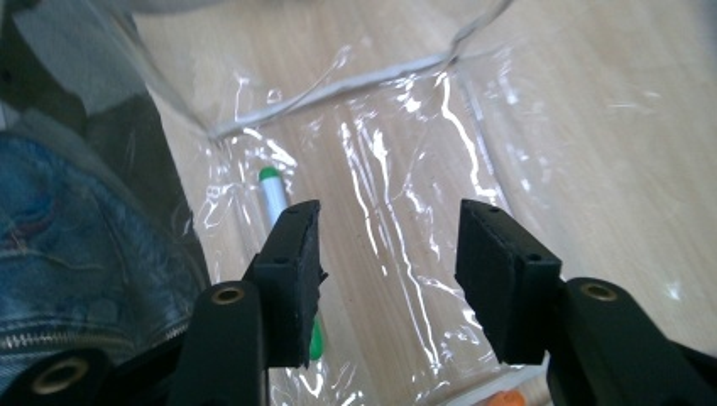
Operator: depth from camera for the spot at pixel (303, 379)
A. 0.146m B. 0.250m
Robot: B. 0.250m
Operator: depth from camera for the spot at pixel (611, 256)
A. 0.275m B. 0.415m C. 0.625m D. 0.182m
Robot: A. 0.275m
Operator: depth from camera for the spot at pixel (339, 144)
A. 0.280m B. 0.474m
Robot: A. 0.280m
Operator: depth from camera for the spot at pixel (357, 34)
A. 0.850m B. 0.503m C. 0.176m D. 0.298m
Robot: D. 0.298m
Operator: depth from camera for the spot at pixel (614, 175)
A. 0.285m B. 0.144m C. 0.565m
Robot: A. 0.285m
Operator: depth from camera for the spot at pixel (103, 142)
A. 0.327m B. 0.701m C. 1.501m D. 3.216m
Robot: A. 0.327m
